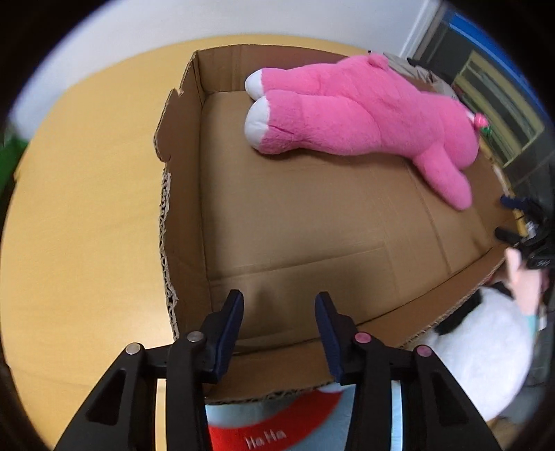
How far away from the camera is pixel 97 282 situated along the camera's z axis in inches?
5.56

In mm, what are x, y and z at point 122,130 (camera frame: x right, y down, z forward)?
(-215, -150, 206)

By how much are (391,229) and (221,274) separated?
17.2 centimetres

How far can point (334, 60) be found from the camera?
0.203m

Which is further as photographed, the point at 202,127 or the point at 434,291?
the point at 202,127

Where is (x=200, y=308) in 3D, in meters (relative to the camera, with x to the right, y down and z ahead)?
(-0.052, 0.046, 0.129)

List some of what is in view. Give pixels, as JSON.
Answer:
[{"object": "red band", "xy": [278, 426]}]

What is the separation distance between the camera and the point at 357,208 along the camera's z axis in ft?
0.667

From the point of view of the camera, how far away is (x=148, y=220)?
170mm

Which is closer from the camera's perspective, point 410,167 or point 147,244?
point 147,244

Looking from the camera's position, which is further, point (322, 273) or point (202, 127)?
point (202, 127)

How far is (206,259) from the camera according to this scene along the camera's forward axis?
6.47 inches

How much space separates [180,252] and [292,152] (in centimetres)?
15.7

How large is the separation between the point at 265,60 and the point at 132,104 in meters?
0.221

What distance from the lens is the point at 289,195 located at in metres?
0.195

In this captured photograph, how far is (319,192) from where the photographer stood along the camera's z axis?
0.202 metres

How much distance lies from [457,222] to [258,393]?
12.80 inches

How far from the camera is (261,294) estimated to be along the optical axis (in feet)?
0.532
